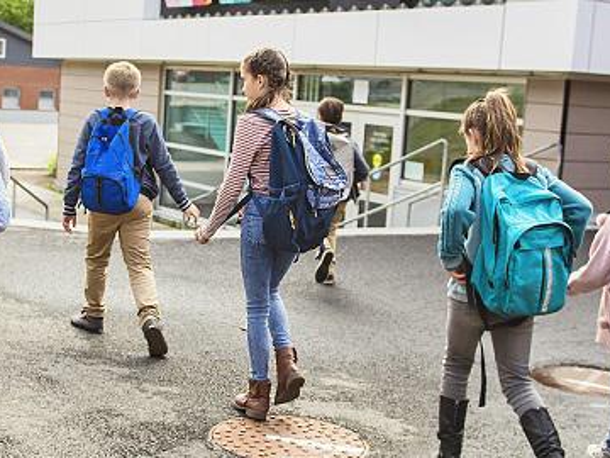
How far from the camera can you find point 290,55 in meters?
18.2

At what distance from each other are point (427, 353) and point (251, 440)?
236 centimetres

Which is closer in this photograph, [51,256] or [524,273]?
[524,273]

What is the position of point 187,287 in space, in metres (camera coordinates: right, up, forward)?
(-0.87, -0.43, 9.11)

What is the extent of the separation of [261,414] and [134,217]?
170cm

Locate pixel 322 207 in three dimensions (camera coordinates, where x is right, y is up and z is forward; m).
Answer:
(0.08, 0.09, 5.41)

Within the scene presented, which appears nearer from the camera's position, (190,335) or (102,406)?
(102,406)

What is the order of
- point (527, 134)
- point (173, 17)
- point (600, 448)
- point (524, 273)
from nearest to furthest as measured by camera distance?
point (524, 273) → point (600, 448) → point (527, 134) → point (173, 17)

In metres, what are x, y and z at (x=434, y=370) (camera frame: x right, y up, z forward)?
(0.73, -0.80, 7.08)

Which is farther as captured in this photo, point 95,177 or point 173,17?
point 173,17

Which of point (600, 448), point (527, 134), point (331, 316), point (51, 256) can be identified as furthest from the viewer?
point (527, 134)

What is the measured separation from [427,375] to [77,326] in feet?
6.88

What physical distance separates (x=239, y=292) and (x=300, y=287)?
561 millimetres

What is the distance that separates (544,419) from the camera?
4826 mm

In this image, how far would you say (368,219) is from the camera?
17.7 meters

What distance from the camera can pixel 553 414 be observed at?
20.5 ft

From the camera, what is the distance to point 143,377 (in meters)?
6.29

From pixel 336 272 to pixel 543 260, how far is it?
18.7 feet

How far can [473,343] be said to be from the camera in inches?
194

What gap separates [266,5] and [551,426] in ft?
47.8

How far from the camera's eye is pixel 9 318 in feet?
24.8

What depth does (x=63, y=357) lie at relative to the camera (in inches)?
260

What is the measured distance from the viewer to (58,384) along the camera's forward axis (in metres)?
6.02
